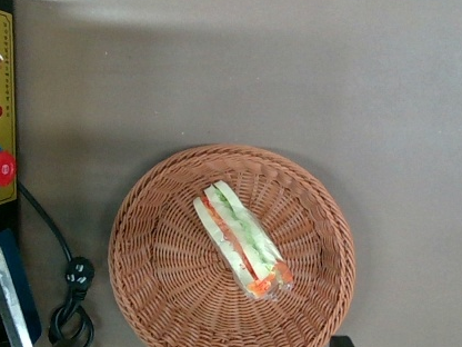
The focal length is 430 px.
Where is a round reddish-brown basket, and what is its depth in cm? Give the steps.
Location: (159, 316)
Opposite edges: (109, 263), (354, 263)
Size in pixels = 354 - 109 = 245 px
True size ~ 29.3 cm
Depth = focal length * true size / size in pixels = 430 * 29.3 / 245 = 51.4 cm
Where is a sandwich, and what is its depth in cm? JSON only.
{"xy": [242, 256], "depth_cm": 44.2}
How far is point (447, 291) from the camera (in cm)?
54.7
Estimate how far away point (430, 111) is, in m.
0.518
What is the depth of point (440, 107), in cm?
51.7
